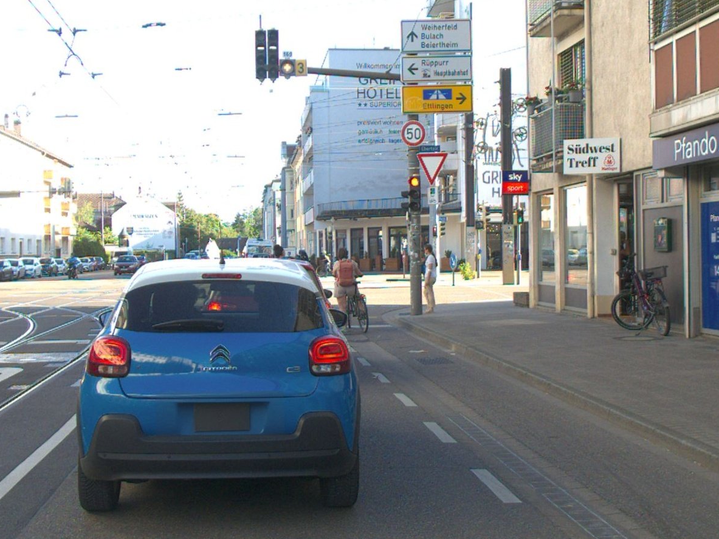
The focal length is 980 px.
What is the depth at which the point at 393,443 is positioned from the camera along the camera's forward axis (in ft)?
26.8

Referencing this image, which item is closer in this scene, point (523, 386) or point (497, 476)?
point (497, 476)

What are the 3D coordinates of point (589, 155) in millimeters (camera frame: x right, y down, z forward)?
(4169, -1979, 17894)

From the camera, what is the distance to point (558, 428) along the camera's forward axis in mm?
8709

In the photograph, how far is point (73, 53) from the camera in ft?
62.7

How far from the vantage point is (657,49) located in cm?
1478

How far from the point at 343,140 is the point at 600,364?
62.8 metres

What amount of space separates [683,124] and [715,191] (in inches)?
50.5

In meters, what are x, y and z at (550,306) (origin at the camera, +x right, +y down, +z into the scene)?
(4.30, 0.79, 22.30)

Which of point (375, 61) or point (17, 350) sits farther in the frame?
point (375, 61)

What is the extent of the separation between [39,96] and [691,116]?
141ft

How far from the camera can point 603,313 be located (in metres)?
19.1

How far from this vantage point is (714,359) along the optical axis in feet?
39.7

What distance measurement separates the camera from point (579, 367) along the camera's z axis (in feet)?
39.6

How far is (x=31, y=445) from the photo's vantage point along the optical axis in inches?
314

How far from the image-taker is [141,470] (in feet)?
17.7

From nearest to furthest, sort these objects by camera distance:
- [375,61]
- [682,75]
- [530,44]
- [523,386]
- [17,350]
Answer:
[523,386]
[682,75]
[17,350]
[530,44]
[375,61]

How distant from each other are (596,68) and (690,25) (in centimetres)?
518

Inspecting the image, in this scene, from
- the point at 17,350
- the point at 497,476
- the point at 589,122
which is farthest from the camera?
the point at 589,122

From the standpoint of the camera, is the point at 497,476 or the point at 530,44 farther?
the point at 530,44

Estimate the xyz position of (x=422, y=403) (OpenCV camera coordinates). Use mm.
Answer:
(664, 1346, 10392)

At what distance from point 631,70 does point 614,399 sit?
9.16m

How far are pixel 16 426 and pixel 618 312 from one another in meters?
10.9
